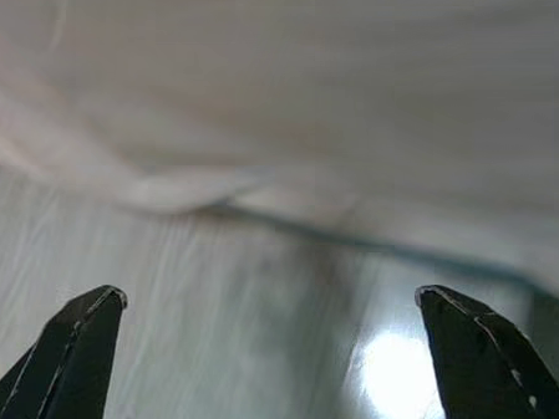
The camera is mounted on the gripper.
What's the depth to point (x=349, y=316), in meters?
0.458 m from the camera.
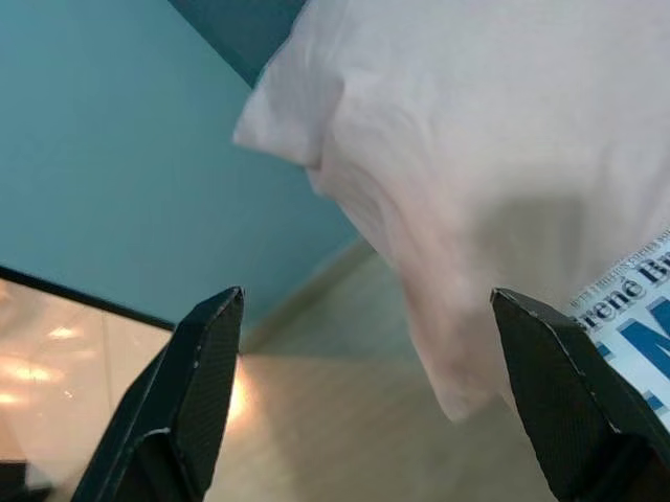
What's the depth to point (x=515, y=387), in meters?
0.102 m from the camera.
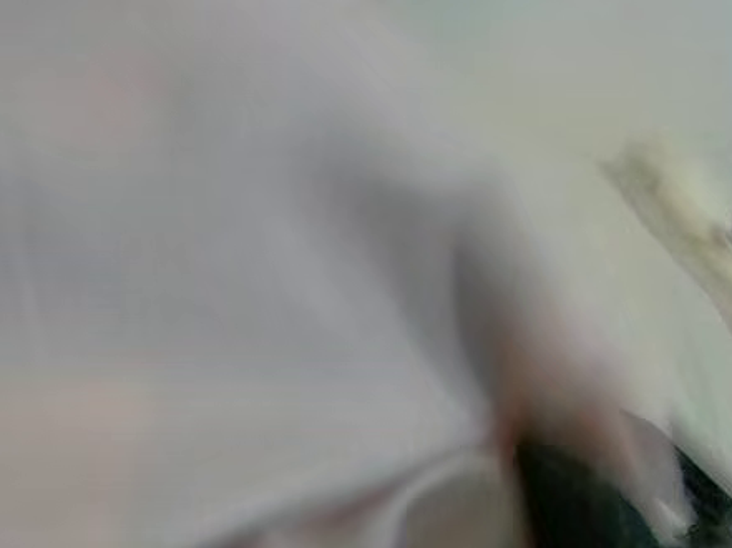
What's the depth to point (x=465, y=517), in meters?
0.091 m from the camera.
